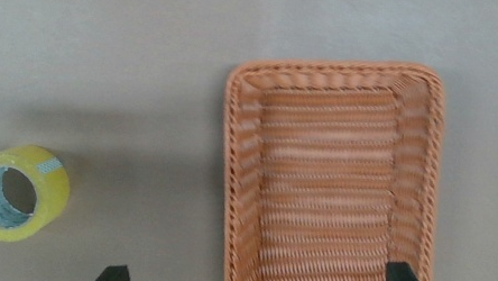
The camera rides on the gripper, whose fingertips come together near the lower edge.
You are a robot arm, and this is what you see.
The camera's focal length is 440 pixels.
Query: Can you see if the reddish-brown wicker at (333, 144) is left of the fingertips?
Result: No
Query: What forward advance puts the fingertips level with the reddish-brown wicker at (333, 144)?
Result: 38.7 cm
